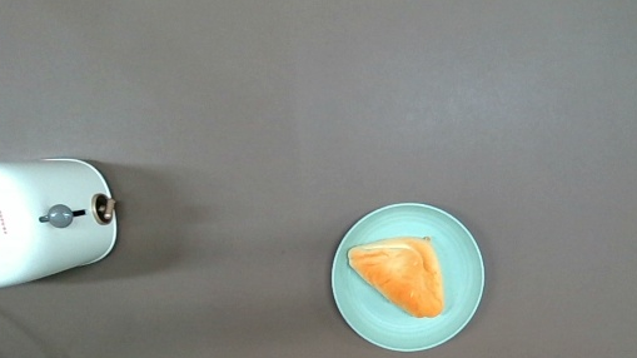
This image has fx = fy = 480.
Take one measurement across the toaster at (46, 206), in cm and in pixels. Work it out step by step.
Actual size ≈ 12.9 cm
Endpoints: (44, 161), (50, 274)
Size in pixels = √((50 - 44)² + (274 - 161)²) = 113 px
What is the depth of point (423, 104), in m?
0.617
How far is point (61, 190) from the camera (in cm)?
52.8
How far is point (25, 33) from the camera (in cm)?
59.5
